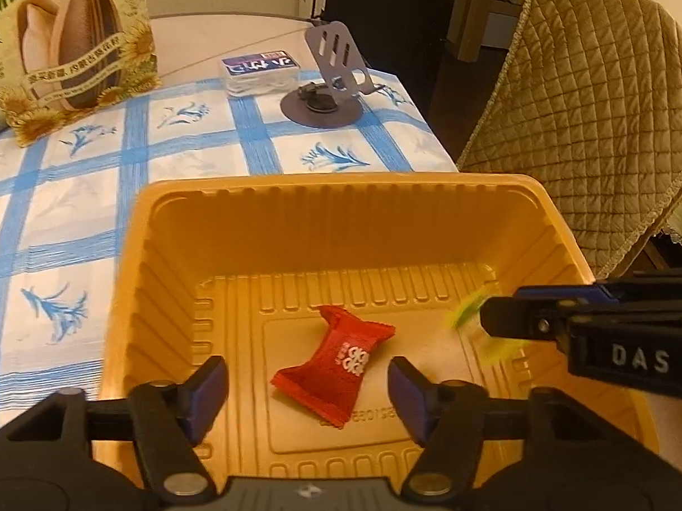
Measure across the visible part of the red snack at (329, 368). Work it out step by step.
Real span ≈ 5.9 cm
Edge pixels: (305, 406), (362, 320)
Span in the image = sqrt((362 - 305)^2 + (406 - 320)^2) = 103 px
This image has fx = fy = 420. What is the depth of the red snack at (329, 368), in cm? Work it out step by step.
Depth = focal length * real span / span in the image = 420 * 5.9 / 103 = 24.1 cm
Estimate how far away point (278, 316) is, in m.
0.266
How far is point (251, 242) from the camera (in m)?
0.268
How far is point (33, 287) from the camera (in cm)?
26.7
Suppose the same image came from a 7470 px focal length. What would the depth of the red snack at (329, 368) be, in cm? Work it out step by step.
Depth = focal length * real span / span in the image = 7470 * 5.9 / 103 = 427.9 cm
